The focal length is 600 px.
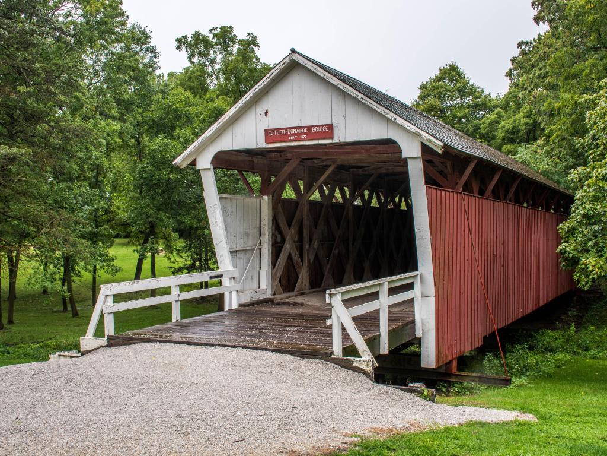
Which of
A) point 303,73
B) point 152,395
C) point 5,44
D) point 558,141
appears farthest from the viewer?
point 558,141

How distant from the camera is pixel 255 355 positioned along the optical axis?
22.9 ft

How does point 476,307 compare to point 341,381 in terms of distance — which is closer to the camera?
point 341,381

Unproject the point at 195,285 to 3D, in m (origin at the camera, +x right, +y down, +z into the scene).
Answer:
(-5.51, 2.91, 30.47)

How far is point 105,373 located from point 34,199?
8.93 m

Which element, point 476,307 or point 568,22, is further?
point 568,22

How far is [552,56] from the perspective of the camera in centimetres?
1941

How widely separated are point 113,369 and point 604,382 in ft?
26.5

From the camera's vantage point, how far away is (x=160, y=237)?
884 inches

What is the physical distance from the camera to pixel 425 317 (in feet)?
28.6

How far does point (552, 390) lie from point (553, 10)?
17297 millimetres

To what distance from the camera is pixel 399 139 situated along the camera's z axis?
337 inches

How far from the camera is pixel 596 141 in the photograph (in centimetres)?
1023

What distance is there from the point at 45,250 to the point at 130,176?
159 inches

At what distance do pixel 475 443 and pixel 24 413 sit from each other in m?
3.78

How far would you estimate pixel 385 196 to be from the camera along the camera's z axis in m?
16.7

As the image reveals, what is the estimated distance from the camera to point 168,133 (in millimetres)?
19156

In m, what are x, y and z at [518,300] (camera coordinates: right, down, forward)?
(4.92, 1.65, 13.70)

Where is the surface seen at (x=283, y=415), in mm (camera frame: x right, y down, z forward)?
(-172, 1573, 5035)

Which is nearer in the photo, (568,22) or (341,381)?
(341,381)

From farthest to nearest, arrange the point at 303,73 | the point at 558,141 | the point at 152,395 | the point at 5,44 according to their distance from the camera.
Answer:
the point at 558,141 > the point at 5,44 > the point at 303,73 > the point at 152,395

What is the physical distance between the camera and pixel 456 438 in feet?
16.1

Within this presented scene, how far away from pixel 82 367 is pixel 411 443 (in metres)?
3.98
